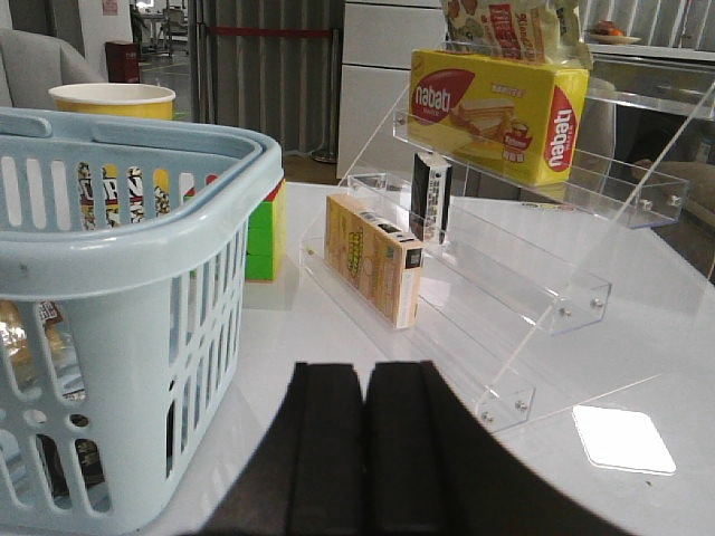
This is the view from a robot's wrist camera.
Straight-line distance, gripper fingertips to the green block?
around 45.0 centimetres
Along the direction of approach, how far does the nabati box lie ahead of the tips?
around 38.6 centimetres
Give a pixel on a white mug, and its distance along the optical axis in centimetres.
not in frame
